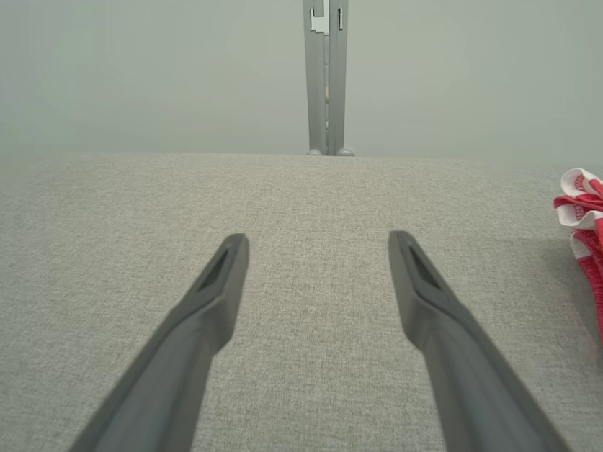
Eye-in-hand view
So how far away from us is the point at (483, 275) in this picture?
About 25 cm.
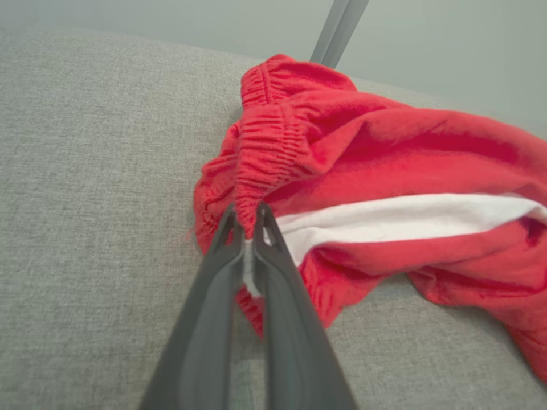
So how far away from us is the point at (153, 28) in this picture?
About 49 cm.
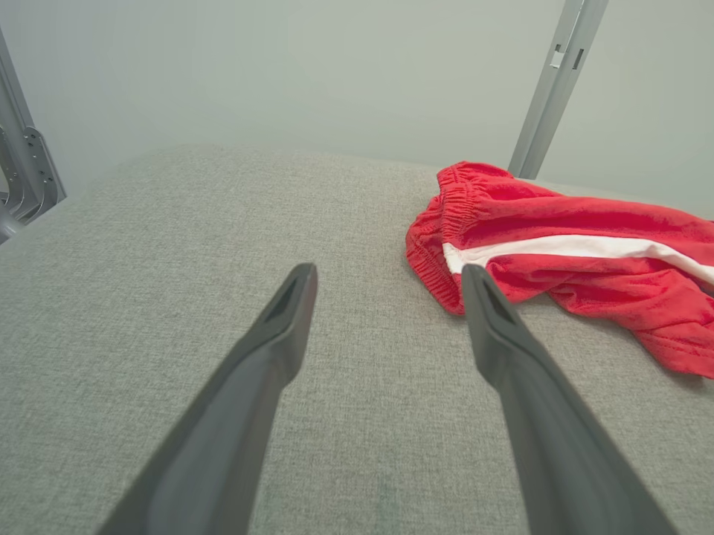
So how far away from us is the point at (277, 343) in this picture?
About 8 cm.
